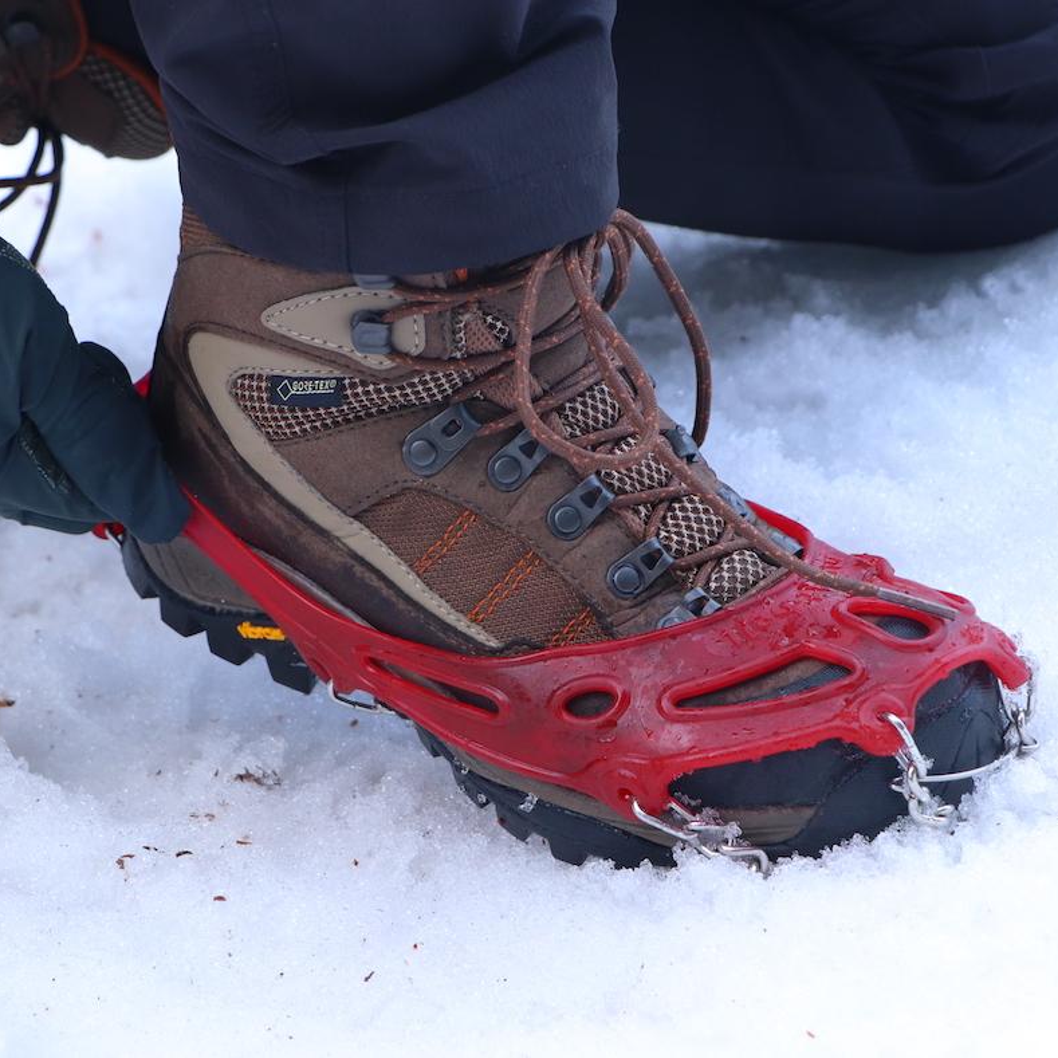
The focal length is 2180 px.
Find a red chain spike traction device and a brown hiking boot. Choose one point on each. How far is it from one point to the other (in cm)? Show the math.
Red chain spike traction device: at (664, 684), depth ≈ 62.9 cm
Brown hiking boot: at (524, 531), depth ≈ 65.0 cm
Offset across the image ≈ 5.9 cm
Depth offset = 65.0 - 62.9 = 2.1 cm
Straight-line distance = √(offset across the image² + depth offset²) = √(5.9² + 2.1²) = 6.3 cm
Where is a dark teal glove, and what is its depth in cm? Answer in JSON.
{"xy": [12, 405], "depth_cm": 65.4}
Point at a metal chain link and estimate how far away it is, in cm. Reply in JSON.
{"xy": [923, 765], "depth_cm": 61.2}
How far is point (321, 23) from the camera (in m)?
0.578
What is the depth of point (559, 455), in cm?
64.3
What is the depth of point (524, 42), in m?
0.598
